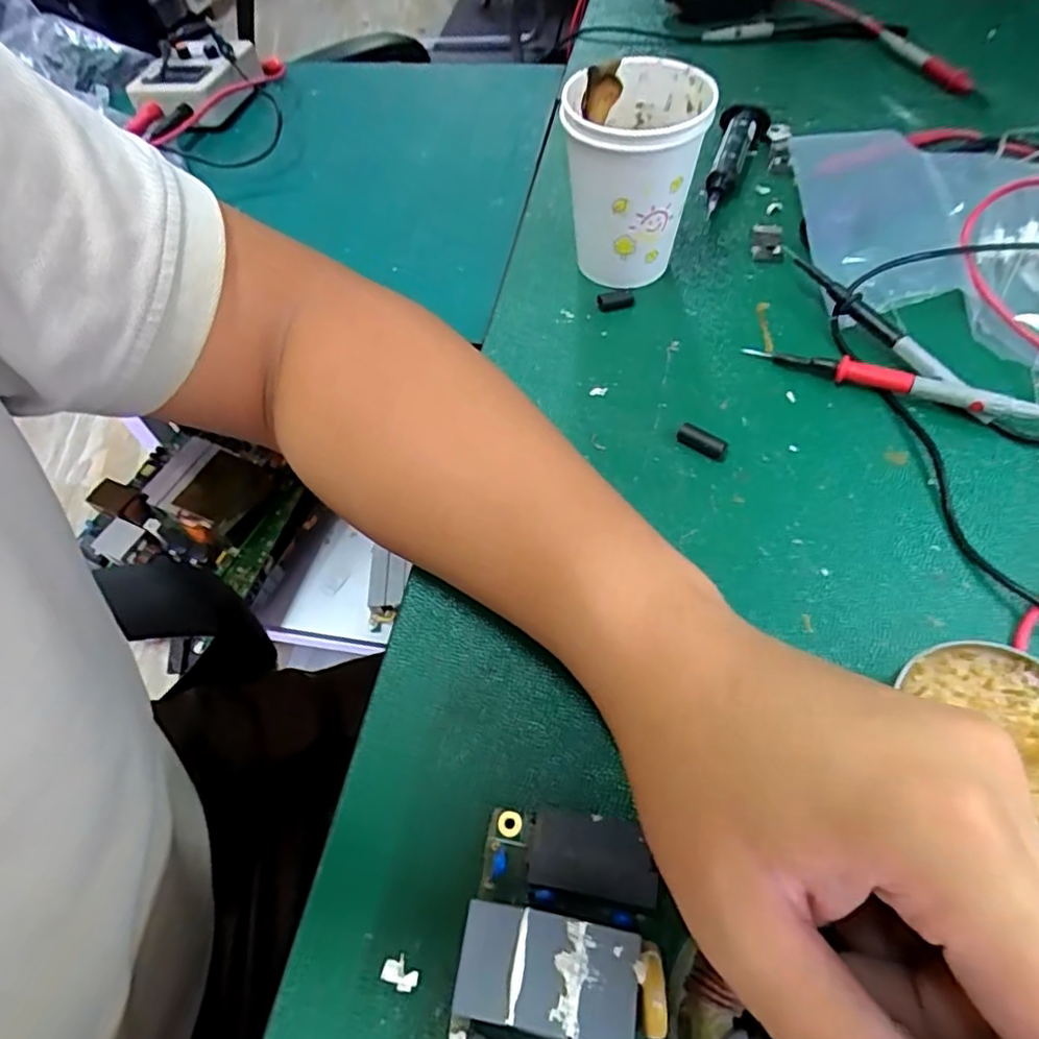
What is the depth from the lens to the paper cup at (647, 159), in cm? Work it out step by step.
Opposite edges: (666, 57), (595, 283)
Physical size across the view: about 12.6 cm
Apparent size = sqrt((666 - 595)^2 + (283 - 57)^2) = 237 px
Focal length: about 630 px
Distance from the camera = focal length * physical size / apparent size = 630 * 12.6 / 237 = 33.5 cm
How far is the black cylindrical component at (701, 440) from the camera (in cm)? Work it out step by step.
Opposite edges: (677, 429), (726, 455)
Physical size across the view: about 2.5 cm
Apparent size = sqrt((726 - 677)^2 + (455 - 429)^2) = 55 px
Distance from the camera = focal length * physical size / apparent size = 630 * 2.5 / 55 = 28.6 cm
